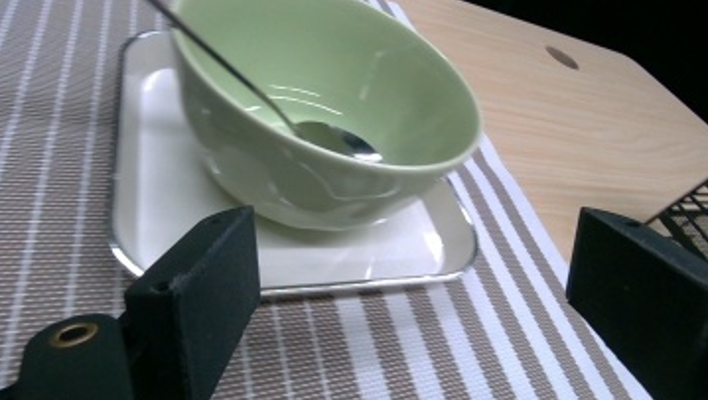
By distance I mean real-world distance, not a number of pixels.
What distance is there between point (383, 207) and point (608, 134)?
0.358 meters

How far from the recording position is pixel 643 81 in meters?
0.603

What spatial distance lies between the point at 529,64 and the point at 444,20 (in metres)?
0.106

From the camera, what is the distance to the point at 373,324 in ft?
0.561

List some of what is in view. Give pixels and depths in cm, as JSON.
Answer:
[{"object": "striped placemat", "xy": [46, 67], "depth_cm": 20.0}, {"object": "pale green bowl", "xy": [354, 75], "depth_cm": 22.1}, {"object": "metal spoon", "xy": [336, 138], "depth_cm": 18.1}, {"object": "white square plate", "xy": [158, 186], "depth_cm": 17.5}]

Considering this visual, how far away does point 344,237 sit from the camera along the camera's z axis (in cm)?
19.3

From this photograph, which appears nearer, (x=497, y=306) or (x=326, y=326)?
(x=326, y=326)

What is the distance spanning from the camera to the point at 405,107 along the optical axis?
8.44 inches

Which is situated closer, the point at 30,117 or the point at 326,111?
the point at 30,117

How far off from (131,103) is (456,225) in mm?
159

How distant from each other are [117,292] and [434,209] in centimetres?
14.5

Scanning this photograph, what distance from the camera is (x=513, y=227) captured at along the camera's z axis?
0.815ft

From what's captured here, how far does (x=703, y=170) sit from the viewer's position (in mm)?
449

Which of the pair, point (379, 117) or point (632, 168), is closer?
point (379, 117)

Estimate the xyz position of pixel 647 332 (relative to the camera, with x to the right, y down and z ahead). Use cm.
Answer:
(5.3, 2.4, 7.4)

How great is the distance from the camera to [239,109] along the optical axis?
122 mm

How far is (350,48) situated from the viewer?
0.215 m

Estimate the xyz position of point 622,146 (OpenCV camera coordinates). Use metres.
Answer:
(0.261, -0.052, 0.402)
